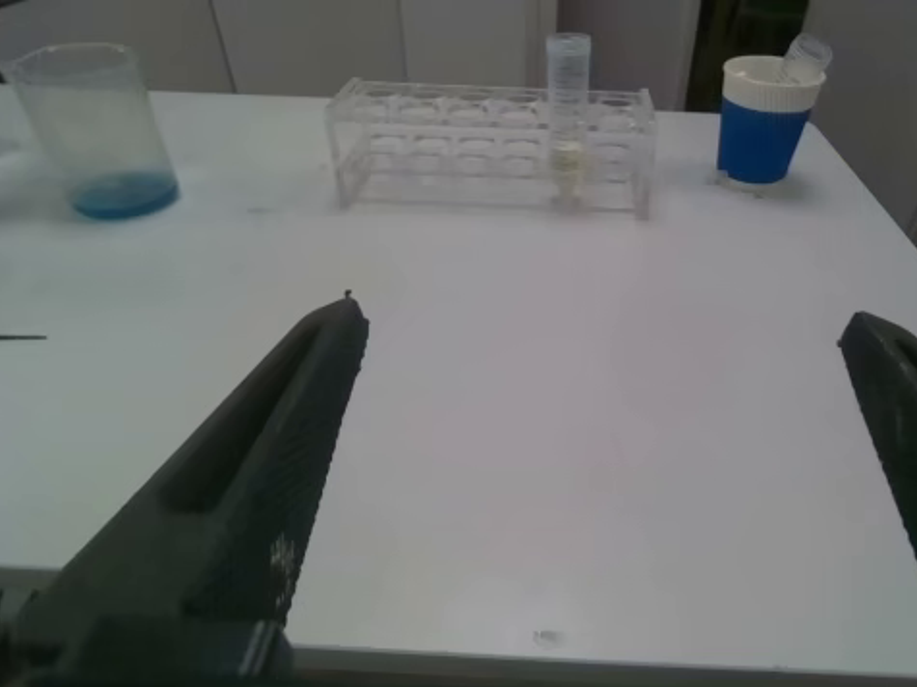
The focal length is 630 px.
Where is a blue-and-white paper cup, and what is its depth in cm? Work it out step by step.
Location: (769, 105)
Edge pixels: (765, 183), (775, 56)
Span in pixels = √((775 − 765)² + (183 − 56)²) = 127 px
Physical span ≈ 10.0 cm
Distance = focal length × physical span ÷ span in pixels = 630 × 10.0 ÷ 127 = 49.6 cm
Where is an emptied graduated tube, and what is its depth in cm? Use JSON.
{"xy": [566, 45], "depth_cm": 42.4}
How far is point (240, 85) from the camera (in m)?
1.392
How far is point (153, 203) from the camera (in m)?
0.465
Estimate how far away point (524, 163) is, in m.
0.491
